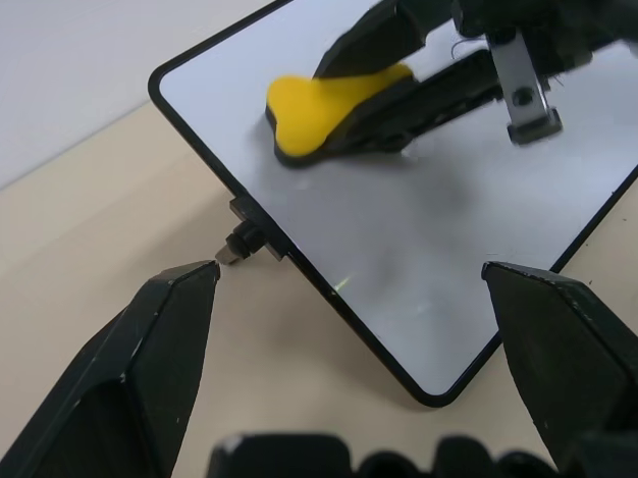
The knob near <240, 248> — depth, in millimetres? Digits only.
166
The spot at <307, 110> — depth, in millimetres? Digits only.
168
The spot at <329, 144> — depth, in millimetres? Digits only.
172
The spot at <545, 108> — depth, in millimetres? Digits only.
122
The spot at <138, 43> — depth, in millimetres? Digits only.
372
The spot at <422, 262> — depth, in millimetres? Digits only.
185
